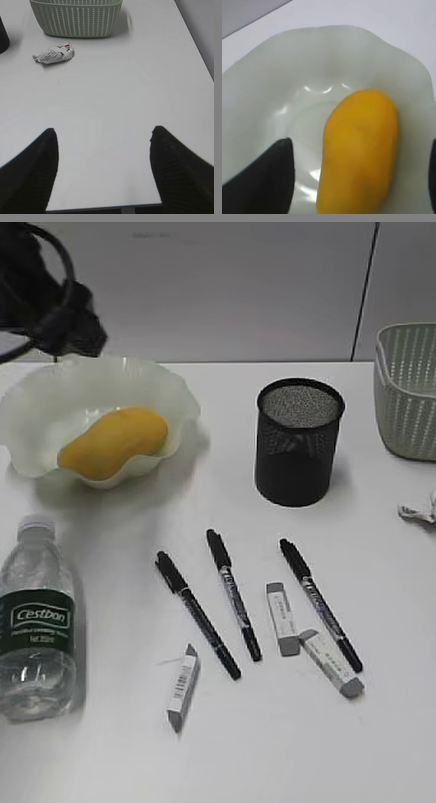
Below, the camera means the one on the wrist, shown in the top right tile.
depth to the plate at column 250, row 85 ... 28.2 cm.
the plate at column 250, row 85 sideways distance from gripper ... Left by 10.1 cm.
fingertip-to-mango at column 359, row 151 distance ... 11.7 cm.
